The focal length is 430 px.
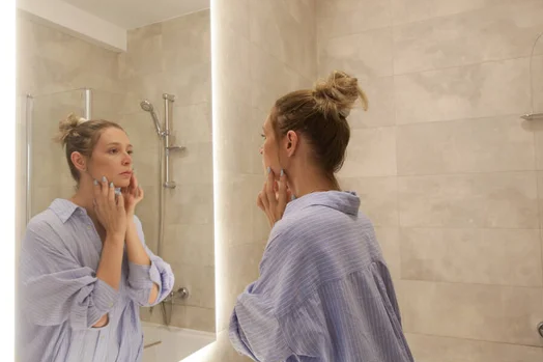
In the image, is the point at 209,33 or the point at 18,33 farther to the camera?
the point at 209,33

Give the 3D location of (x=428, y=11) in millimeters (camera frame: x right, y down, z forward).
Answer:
(803, -864, 2174)

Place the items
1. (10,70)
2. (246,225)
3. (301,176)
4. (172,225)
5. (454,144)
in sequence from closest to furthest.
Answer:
(10,70), (301,176), (172,225), (246,225), (454,144)

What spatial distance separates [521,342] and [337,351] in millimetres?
1550

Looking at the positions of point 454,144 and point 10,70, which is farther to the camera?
point 454,144

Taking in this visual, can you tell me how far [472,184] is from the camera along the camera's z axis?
2.07 meters

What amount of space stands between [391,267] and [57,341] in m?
1.71

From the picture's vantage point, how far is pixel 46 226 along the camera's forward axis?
0.88 meters

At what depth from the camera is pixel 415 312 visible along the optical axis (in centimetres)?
217

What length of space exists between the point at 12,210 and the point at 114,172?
0.26 metres

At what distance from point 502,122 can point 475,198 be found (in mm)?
377

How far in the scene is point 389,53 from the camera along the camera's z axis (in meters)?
2.25

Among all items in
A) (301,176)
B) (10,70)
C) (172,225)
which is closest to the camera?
(10,70)

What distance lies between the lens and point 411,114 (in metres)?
2.19

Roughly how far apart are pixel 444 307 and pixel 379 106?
1.06 m

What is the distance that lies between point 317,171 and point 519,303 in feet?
4.97

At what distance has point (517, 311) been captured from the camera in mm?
1986

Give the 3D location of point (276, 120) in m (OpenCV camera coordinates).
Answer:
(0.01, -0.15, 1.06)

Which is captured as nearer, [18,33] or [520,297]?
[18,33]

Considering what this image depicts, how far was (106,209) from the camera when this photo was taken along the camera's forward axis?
101cm

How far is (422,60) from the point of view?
2178 millimetres

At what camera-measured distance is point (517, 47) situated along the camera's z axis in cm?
200

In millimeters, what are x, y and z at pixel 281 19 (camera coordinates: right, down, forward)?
(47, -769, 2014)
